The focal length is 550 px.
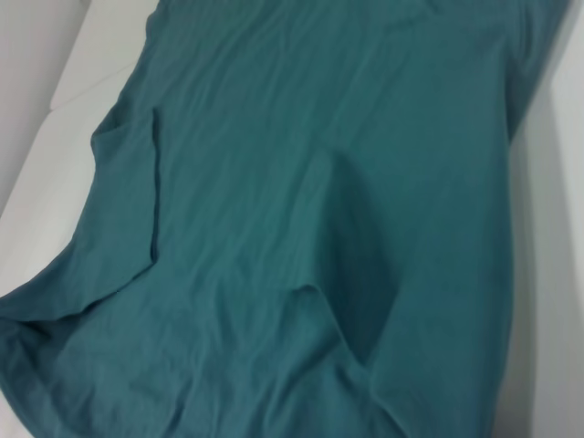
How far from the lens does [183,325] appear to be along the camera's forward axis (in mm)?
360

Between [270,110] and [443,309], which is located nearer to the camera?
[443,309]

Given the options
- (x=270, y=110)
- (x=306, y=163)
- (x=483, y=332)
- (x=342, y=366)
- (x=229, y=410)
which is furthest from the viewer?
(x=270, y=110)

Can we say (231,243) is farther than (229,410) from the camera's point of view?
Yes

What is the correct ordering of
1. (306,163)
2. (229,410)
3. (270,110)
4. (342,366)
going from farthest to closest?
1. (270,110)
2. (306,163)
3. (229,410)
4. (342,366)

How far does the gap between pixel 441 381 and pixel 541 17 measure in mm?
172

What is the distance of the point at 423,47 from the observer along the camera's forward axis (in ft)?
1.01

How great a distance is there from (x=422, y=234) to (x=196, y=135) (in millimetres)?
259

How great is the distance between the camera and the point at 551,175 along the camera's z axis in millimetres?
235

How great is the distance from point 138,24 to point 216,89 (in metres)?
0.31

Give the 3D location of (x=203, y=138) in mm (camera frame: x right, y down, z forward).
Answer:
(-76, -68, 449)

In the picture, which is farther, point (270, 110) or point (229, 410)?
point (270, 110)

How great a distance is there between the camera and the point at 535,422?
210 millimetres

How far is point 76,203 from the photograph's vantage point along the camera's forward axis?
61.9 centimetres

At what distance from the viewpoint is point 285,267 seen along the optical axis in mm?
310

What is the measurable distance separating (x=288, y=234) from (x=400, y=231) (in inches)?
3.04

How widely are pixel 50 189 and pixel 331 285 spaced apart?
1.771 ft

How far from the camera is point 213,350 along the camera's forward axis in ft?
1.07

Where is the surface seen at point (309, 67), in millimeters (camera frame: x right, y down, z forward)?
(9, -106, 382)

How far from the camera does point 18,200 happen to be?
783 mm

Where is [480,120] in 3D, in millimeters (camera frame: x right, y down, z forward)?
(86, -47, 261)

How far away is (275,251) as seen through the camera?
324mm

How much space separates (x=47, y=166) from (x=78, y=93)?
0.12 m
